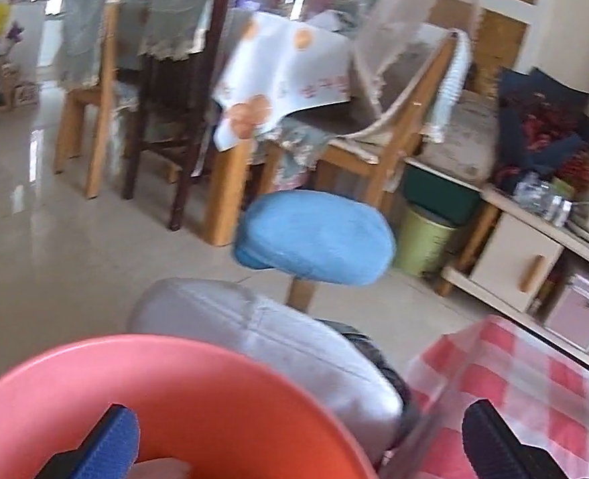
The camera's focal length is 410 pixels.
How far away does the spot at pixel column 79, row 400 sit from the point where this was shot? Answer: 202 mm
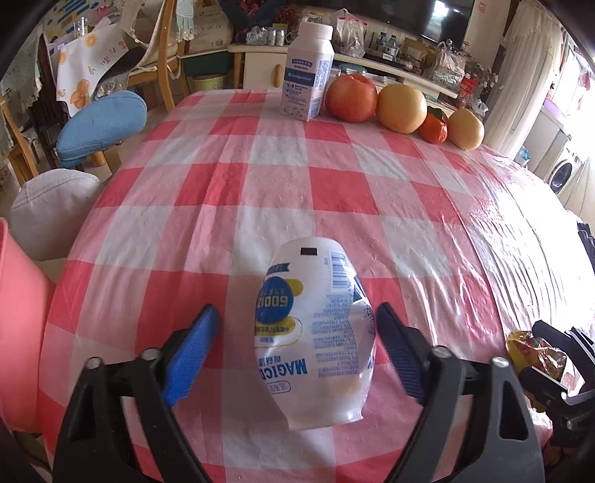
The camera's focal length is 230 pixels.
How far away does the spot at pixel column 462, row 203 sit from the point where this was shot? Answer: 215 mm
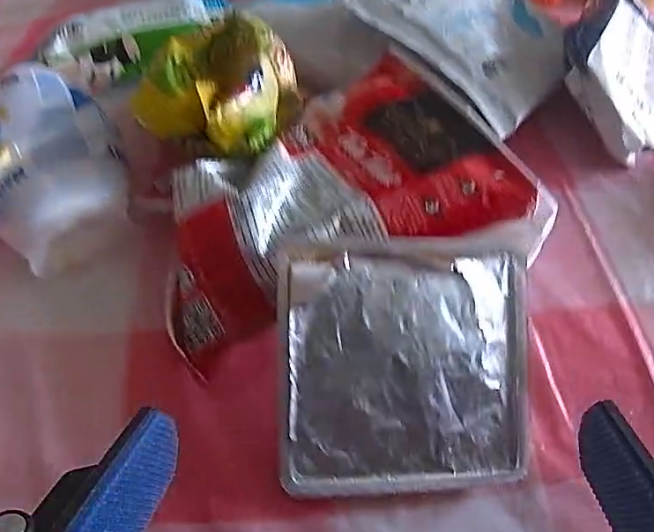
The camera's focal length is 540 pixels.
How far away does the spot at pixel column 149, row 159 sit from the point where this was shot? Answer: 182 mm
